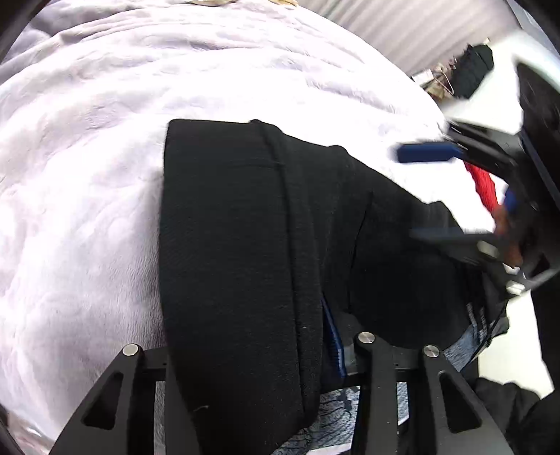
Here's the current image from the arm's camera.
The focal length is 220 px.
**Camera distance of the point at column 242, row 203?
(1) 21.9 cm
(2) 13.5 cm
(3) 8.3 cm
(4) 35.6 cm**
3

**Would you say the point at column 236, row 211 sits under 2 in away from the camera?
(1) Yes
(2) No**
2

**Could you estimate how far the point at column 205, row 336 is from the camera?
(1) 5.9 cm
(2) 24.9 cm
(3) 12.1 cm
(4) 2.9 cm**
1

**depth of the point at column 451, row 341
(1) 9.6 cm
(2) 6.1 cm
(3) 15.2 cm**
3

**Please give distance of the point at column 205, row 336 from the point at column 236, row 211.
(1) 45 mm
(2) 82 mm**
1

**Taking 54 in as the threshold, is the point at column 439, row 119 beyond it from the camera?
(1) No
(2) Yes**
1

